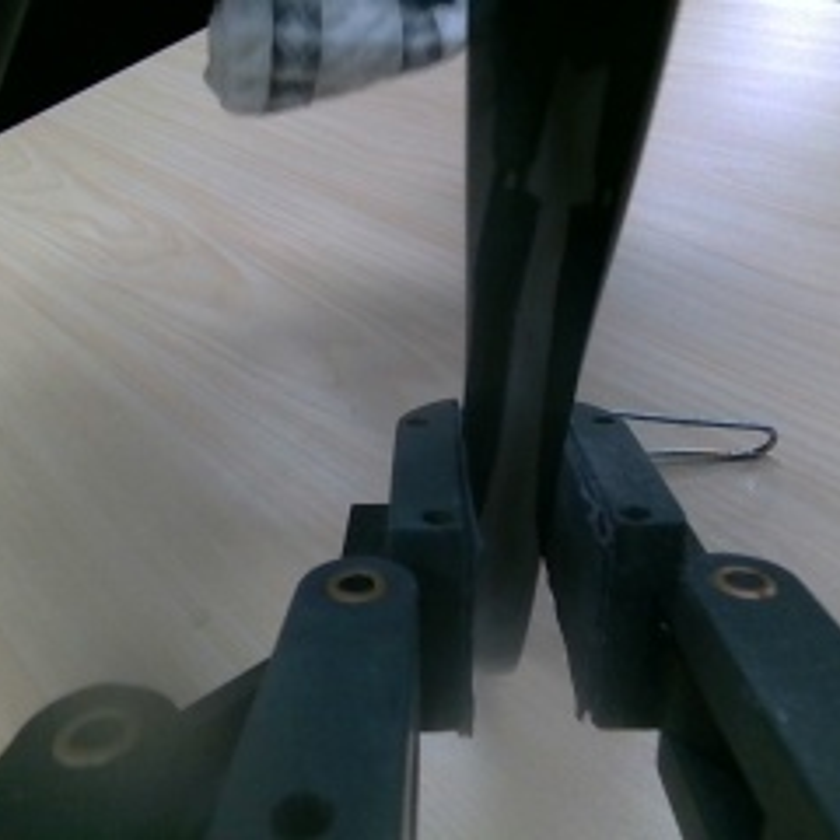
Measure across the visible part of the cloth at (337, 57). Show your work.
Physical size ≈ 6.7 cm
Edges: (211, 57), (446, 57)
Apparent size = 446 - 211 = 235 px
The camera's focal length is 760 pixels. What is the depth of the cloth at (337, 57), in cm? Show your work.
Distance = focal length × physical size / apparent size = 760 × 6.7 / 235 = 21.7 cm
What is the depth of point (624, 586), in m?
0.077
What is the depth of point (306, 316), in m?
0.302
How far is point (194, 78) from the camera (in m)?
0.489
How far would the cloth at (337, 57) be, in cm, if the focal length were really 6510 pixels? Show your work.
Distance = focal length × physical size / apparent size = 6510 × 6.7 / 235 = 185.6 cm
